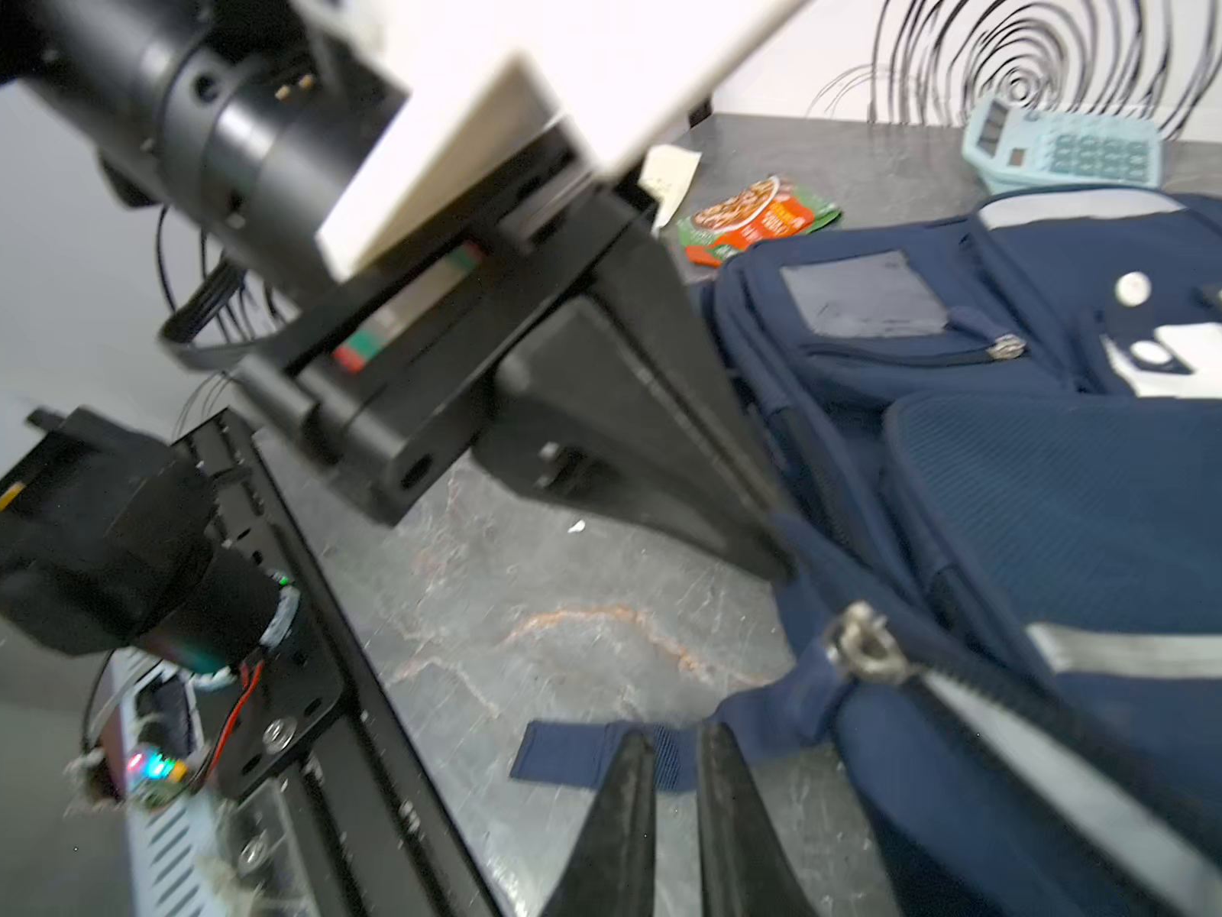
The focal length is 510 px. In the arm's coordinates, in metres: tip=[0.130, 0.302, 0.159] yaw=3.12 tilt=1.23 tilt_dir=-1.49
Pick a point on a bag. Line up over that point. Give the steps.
Bag: at (1135, 466)
Where the gripper would land: (775, 861)
Error right in the image ≈ 0.140 m
Error up in the image ≈ 0.081 m
Image right, in the arm's axes = (cos(yaw), sin(yaw)) = (cos(3.12), sin(3.12)) = (-1.000, 0.022)
Image up, in the arm's axes = (-sin(yaw), cos(yaw)) = (-0.022, -1.000)
Move = error right × image right + error up × image up = 0.140 × (-1.000, 0.022) + 0.081 × (-0.022, -1.000) = (-0.142, -0.078) m
New position = tip + move = (0.130, 0.302) + (-0.142, -0.078) = (-0.012, 0.224) m
Length of the move = √((-0.142)² + (-0.078)²) = 0.162 m
Lined up before the move (within 0.02 m)? 0.162 ≥ 0.02, so no
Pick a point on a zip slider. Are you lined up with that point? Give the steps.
Zip slider: at (1007, 348)
Where the gripper would land: (775, 861)
Error right in the image ≈ 0.147 m
Error up in the image ≈ 0.176 m
Image right, in the arm's axes = (cos(yaw), sin(yaw)) = (cos(3.12), sin(3.12)) = (-1.000, 0.022)
Image up, in the arm's axes = (-sin(yaw), cos(yaw)) = (-0.022, -1.000)
Move = error right × image right + error up × image up = 0.147 × (-1.000, 0.022) + 0.176 × (-0.022, -1.000) = (-0.151, -0.173) m
New position = tip + move = (0.130, 0.302) + (-0.151, -0.173) = (-0.021, 0.129) m
Length of the move = √((-0.151)² + (-0.173)²) = 0.230 m
Lined up (within 0.02 m)? 0.230 ≥ 0.02, so no
